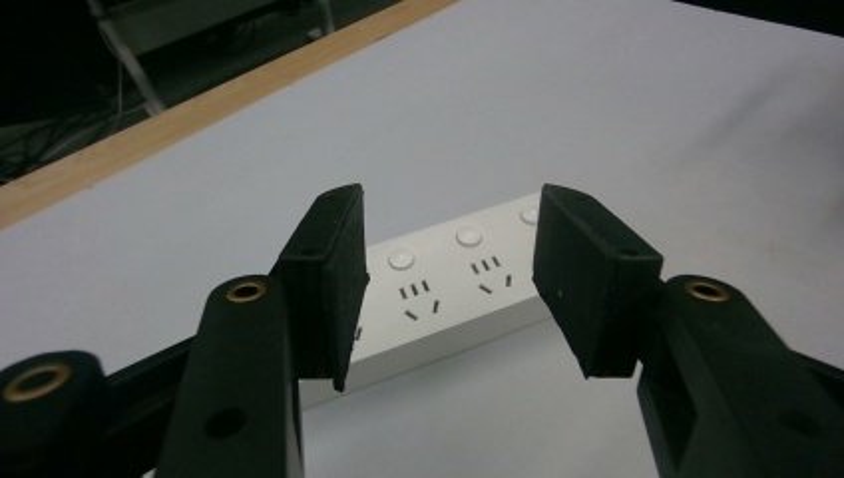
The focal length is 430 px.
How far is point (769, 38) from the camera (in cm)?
43.5
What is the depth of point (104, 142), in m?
0.422
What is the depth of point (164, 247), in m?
0.313
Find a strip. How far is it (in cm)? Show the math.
Position in the image: (448, 289)
Edge pixels: (420, 229), (461, 350)
Size in the image = √((461 − 420)² + (350 − 229)²) = 128 px
Physical size ≈ 7.5 cm
Depth = focal length × physical size ÷ size in the image = 430 × 7.5 ÷ 128 = 25.2 cm
